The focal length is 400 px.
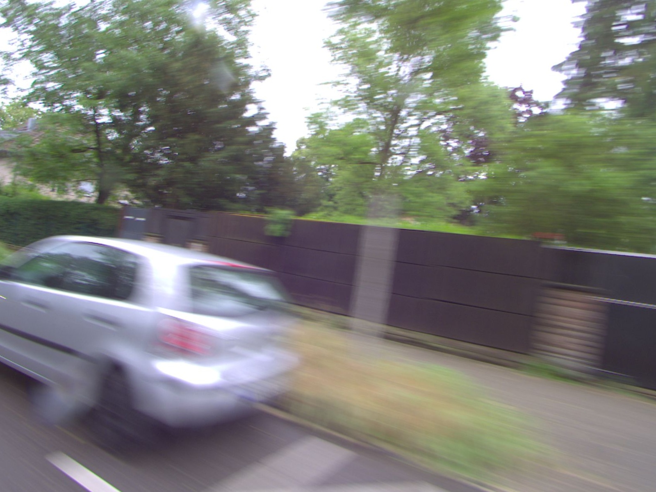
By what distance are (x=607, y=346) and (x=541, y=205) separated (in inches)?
119

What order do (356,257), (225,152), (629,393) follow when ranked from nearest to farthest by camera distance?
(629,393), (356,257), (225,152)

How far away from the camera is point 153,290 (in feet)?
9.22

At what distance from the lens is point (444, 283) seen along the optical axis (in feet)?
24.9

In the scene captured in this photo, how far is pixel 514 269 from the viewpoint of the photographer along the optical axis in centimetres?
703

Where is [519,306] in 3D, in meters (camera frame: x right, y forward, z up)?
(3.20, 6.96, -0.98)

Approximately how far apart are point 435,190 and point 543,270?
15210 mm

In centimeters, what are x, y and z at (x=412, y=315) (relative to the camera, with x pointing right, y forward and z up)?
(161, 781, -127)

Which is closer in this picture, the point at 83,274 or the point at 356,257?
the point at 83,274

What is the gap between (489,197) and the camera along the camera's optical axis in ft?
29.9

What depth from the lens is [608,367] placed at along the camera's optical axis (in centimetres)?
676

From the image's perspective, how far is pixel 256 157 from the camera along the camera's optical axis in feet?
39.1

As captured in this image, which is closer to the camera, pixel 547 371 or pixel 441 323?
pixel 547 371

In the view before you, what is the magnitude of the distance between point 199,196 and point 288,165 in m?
3.83

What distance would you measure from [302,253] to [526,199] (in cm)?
483

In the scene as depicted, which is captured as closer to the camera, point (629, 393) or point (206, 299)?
point (206, 299)

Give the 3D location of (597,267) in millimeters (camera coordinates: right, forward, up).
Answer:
(4425, 6916, -348)

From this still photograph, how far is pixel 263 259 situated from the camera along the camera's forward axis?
9.56m

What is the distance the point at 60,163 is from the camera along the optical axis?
14.5 m

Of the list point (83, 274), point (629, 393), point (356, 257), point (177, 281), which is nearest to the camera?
point (177, 281)

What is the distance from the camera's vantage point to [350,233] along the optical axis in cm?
857

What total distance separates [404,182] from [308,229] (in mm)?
15953

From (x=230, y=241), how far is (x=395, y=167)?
6252mm
